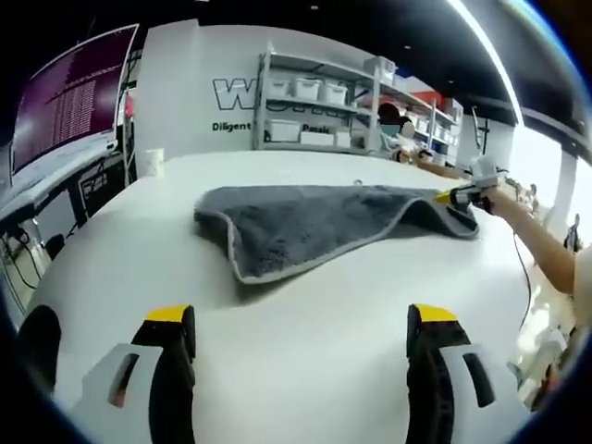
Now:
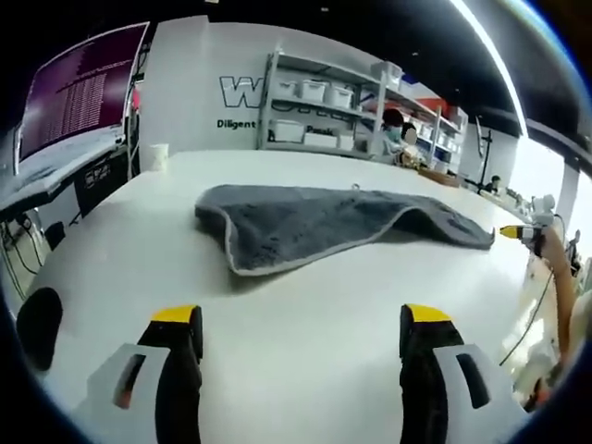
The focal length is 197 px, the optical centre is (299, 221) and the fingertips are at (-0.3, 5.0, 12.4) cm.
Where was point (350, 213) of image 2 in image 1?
[356, 209]
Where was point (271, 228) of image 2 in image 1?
[275, 229]
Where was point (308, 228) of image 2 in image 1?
[315, 227]
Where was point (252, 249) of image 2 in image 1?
[257, 253]
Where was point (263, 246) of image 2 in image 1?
[269, 249]
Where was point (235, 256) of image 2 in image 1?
[240, 262]
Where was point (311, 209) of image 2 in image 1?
[315, 207]
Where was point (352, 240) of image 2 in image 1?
[362, 237]
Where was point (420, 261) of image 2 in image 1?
[427, 256]
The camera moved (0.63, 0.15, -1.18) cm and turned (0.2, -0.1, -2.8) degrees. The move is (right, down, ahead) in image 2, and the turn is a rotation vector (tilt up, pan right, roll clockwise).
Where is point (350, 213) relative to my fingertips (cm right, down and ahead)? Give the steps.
Match in image 1: (356, 209)
Lens distortion: small
Without the rotation = (356, 209) rotated by (-0.2, 0.1, 2.8) degrees = (357, 212)
Parallax in x = 357 - 350 = 7 px, too small to triangulate
Depth: about 30.8 cm
Right of the camera = (x - centre x) * depth / focal length = (350 - 299) * 30.8 / 197 = 8.0 cm
Down from the camera = (y - centre y) * depth / focal length = (213 - 221) * 30.8 / 197 = -1.3 cm
From the fingertips = (right, down, depth) - fingertips = (8.0, -1.3, 30.8) - (-0.3, 5.0, 12.4) = (8.3, -6.3, 18.4) cm
Between the fingers? no
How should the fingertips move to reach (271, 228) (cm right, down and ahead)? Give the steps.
Match in image 1: (275, 229)
Lens distortion: small
Without the rotation = (275, 229) rotated by (-0.2, 0.1, 2.8) degrees = (275, 229)
Parallax in x = 275 - 271 = 4 px, too small to triangulate
Depth: about 24.9 cm
Right of the camera = (x - centre x) * depth / focal length = (271 - 299) * 24.9 / 197 = -3.5 cm
Down from the camera = (y - centre y) * depth / focal length = (228 - 221) * 24.9 / 197 = 0.9 cm
From the fingertips = (right, down, depth) - fingertips = (-3.5, 0.9, 24.9) - (-0.3, 5.0, 12.4) = (-3.2, -4.1, 12.5) cm
Between the fingers? no
